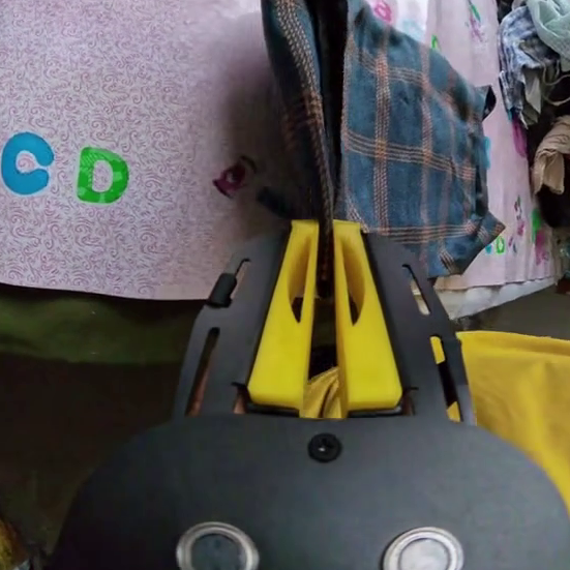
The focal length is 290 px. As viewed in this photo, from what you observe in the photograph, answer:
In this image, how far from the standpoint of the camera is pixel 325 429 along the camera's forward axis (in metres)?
0.06

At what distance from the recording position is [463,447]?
0.05 metres

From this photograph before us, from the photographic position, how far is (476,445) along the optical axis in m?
0.05

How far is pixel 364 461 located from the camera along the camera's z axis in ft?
0.17

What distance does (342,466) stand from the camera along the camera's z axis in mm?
52

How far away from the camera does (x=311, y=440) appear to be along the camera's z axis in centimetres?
5.6

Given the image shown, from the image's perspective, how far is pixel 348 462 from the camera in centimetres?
5.2
